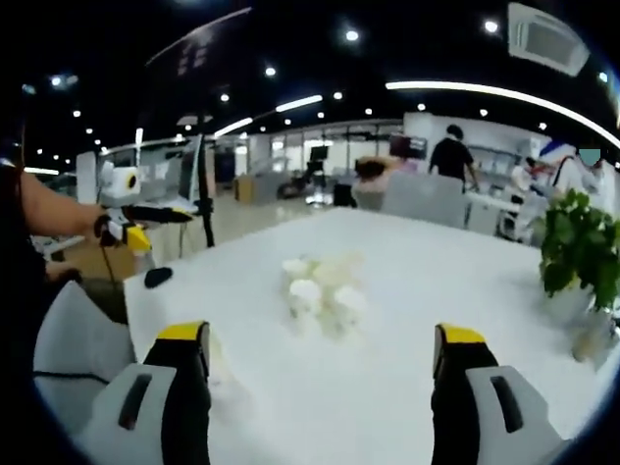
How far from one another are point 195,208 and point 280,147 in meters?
5.33

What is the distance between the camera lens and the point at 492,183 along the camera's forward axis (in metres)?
3.08

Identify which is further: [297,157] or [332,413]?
[297,157]

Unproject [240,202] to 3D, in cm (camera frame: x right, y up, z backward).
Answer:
(-182.5, 78.8, -525.1)

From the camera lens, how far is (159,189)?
176.40 inches

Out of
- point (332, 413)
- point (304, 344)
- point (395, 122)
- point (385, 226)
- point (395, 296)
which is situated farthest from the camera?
point (395, 122)

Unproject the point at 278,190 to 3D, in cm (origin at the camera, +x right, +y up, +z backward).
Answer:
(-81.1, 105.7, -518.2)

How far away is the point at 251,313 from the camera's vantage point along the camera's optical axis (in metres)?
0.38

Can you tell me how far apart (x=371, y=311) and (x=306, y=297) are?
15.6 cm

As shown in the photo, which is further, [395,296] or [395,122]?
[395,122]

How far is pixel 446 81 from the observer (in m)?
2.12

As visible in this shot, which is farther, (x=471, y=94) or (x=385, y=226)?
(x=471, y=94)

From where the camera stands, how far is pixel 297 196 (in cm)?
540.5

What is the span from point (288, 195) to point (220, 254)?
15.847 feet

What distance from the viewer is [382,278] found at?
490 mm

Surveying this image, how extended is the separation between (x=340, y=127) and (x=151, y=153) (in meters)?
5.32

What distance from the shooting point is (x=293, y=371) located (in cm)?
25.0

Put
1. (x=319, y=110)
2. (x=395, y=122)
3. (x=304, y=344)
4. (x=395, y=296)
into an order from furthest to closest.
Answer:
1. (x=319, y=110)
2. (x=395, y=122)
3. (x=395, y=296)
4. (x=304, y=344)

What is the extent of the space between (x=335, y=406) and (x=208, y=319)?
28.3 cm

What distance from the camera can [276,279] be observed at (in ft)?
1.65

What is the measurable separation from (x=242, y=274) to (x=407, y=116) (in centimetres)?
537.7

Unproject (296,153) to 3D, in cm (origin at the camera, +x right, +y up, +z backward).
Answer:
(-37.7, 217.6, -545.5)

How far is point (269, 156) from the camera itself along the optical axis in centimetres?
542.6
